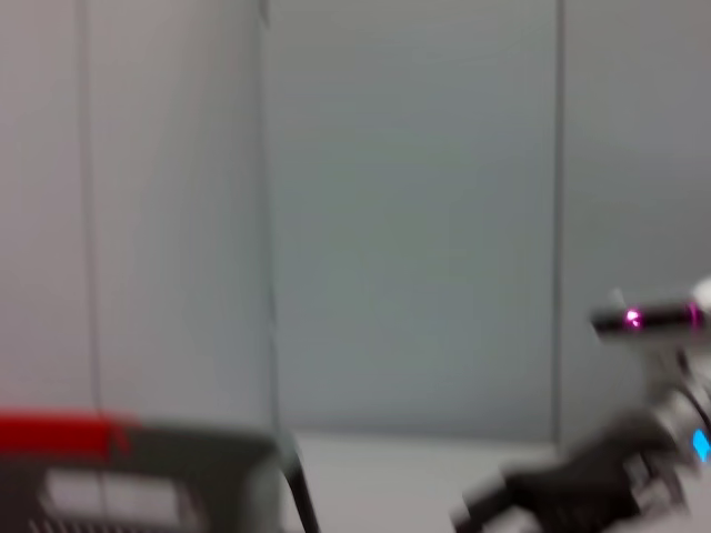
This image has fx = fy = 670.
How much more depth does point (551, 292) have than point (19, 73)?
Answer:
~25.1 centimeters.
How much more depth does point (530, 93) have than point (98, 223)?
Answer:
~12.9 centimeters.
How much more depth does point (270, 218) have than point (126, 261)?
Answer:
~15.3 centimeters.
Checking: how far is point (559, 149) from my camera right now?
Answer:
~73.9 centimeters.
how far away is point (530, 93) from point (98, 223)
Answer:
~46.3 centimeters.
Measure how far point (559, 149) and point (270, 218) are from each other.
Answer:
~33.4 centimeters.
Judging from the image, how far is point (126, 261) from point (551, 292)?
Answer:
~45.7 centimeters.
